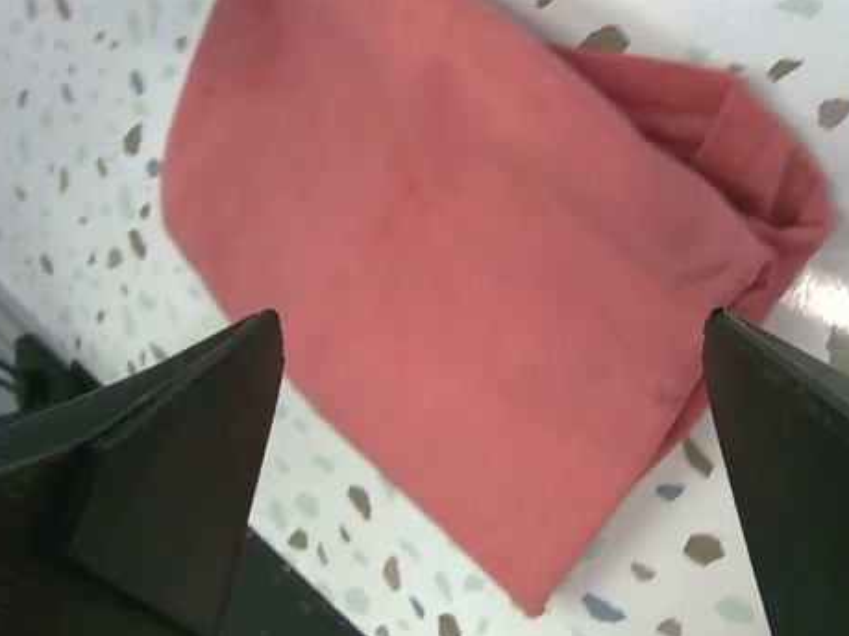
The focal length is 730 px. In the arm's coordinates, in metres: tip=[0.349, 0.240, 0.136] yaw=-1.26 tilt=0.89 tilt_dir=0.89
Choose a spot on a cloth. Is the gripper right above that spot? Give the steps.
Cloth: at (492, 226)
Going straight down, the gripper lands at: (659, 260)
Offset right in the image ≈ -0.067 m
Offset up in the image ≈ 0.005 m
Image right, in the arm's axes = (cos(yaw), sin(yaw)) = (cos(-1.26), sin(-1.26)) = (0.306, -0.952)
Image up, in the arm's axes = (-sin(yaw), cos(yaw)) = (0.952, 0.306)
Move = offset right × image right + offset up × image up = -0.067 × (0.306, -0.952) + 0.005 × (0.952, 0.306) = (-0.016, 0.065) m
Target = tip + move = (0.349, 0.240) + (-0.016, 0.065) = (0.333, 0.305) m
Distance to move = √((-0.016)² + 0.065²) = 0.067 m
Lined up (within 0.02 m)? 0.067 ≥ 0.02, so no
